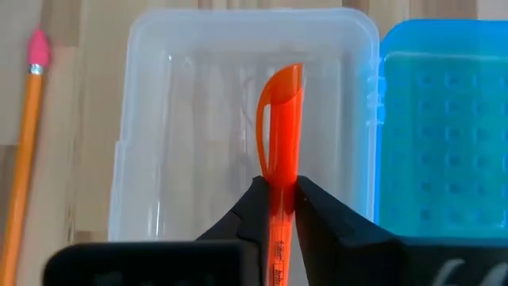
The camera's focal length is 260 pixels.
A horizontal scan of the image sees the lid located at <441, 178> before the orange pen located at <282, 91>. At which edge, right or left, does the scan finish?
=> Left
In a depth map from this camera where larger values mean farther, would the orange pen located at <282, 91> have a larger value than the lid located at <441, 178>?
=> No
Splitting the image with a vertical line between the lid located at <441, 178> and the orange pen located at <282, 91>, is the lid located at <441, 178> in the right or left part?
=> Right
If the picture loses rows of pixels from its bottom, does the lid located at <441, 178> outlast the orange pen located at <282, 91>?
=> No
